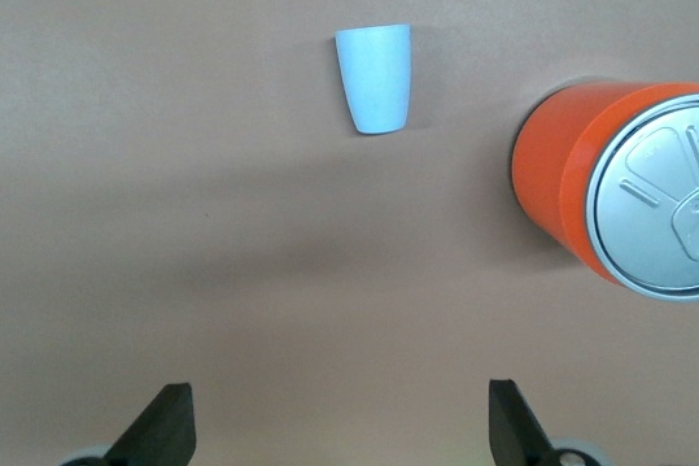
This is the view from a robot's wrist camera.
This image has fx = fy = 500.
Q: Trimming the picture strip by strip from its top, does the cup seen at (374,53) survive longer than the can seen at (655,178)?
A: no
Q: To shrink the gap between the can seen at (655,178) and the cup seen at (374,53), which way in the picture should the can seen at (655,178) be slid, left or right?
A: left
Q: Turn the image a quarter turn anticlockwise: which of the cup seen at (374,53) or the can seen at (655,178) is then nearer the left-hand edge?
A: the cup
